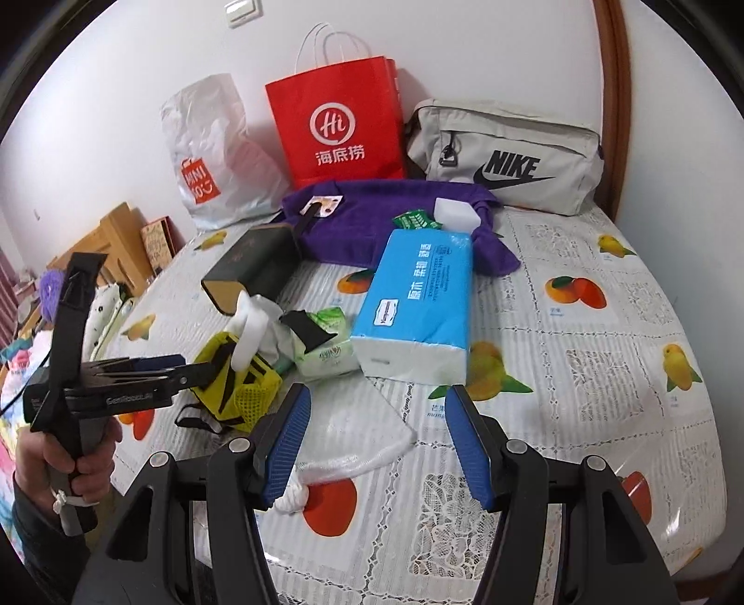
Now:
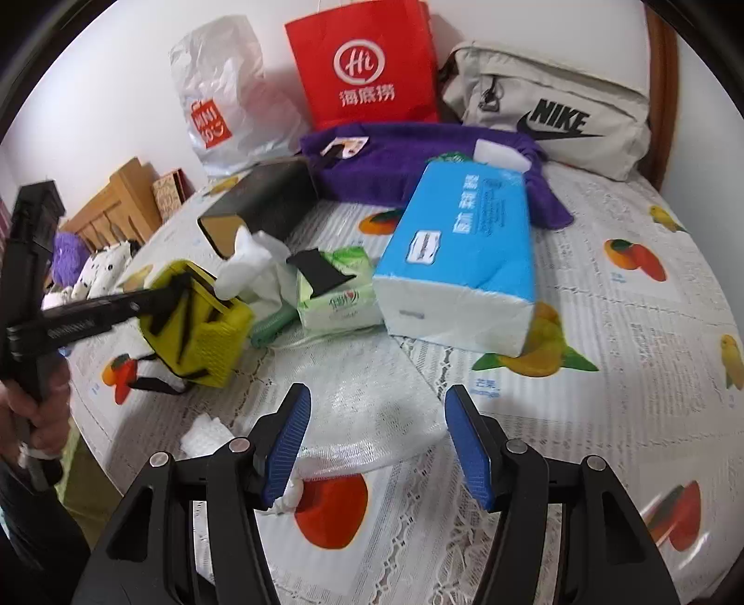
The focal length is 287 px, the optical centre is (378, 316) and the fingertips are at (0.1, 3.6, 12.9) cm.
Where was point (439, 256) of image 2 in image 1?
[396, 319]
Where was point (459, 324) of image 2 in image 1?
[415, 367]
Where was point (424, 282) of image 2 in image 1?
[386, 339]
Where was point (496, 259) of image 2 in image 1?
[438, 318]
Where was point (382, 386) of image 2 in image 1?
[362, 414]
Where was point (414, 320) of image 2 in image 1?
[382, 365]
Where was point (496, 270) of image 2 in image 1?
[438, 326]
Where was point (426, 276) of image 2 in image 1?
[387, 335]
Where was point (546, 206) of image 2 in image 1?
[492, 258]
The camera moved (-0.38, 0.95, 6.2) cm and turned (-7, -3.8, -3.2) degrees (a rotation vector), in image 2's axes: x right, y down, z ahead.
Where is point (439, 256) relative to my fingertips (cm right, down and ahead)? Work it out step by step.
Match in image 1: (396, 319)
Lens distortion: too large to triangulate
Depth ~ 14.7 cm
Right of the camera = (x - centre x) * depth / focal length = (439 - 378) * 14.7 / 287 = 3.1 cm
Down from the camera = (y - centre y) * depth / focal length = (256 - 316) * 14.7 / 287 = -3.1 cm
From the fingertips = (right, down, depth) - fingertips = (3.1, -3.1, 14.7) - (0.1, 3.6, 12.9) = (3.0, -6.7, 1.8) cm
Between the fingers? no
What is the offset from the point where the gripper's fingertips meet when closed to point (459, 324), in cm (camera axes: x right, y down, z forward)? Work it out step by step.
Match in image 1: (415, 367)
Lens distortion: small
Without the rotation = (415, 367) rotated by (7, 3.8, 3.2) degrees = (432, 334)
Parallax in x = 432 - 459 = -27 px
Pixels from centre = 432 - 378 = 54 px
Depth = (focal length * move right - pixels from centre * move ahead) / parallax = (287 * (-0.38) - 54 * 6.2) / (-27) = (-109.06 - 334.8) / (-27) = -443.86 / (-27) = 16.4 cm
Right of the camera ~ 4.8 cm
Down from the camera ~ 0.5 cm
From the fingertips = (right, down, depth) - fingertips = (4.8, 0.5, 16.4) - (0.1, 3.6, 12.9) = (4.7, -3.1, 3.5) cm
Between the fingers? no
